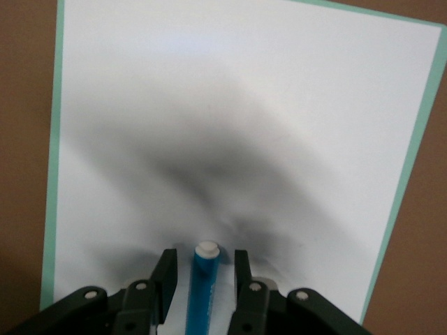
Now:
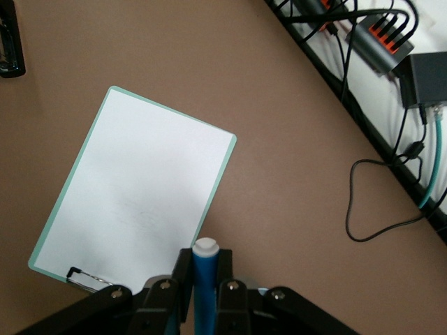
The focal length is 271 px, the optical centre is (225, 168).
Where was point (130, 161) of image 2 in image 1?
[180, 161]
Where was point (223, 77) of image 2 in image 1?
out of view
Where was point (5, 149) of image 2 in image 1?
out of view
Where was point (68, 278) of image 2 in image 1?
out of view
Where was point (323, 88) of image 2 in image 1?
out of view
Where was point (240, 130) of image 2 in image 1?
out of view
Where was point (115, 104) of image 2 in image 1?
[93, 10]
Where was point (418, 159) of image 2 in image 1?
out of view
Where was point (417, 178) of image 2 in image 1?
out of view
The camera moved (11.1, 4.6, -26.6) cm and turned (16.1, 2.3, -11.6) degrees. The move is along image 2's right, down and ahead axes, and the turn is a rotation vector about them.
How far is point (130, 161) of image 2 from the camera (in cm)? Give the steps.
In image 1: (180, 161)
Lens distortion: small
Corrected for the turn = (180, 161) rotated by (-16.1, -2.3, 11.6) degrees = (162, 228)
Parallax in y = 228 - 161 = 67 px
Pixels from centre = 228 - 168 = 60 px
Depth = (focal length * move down - pixels from centre * move ahead) / parallax = (271 * 4.6 - 60 * (-26.6)) / 67 = (1246.6 - (-1596)) / 67 = 2842.6 / 67 = 42.4 cm
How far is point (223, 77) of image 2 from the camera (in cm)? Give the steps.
In image 1: out of view, so can't triangulate
Estimated depth ~ 44.5 cm
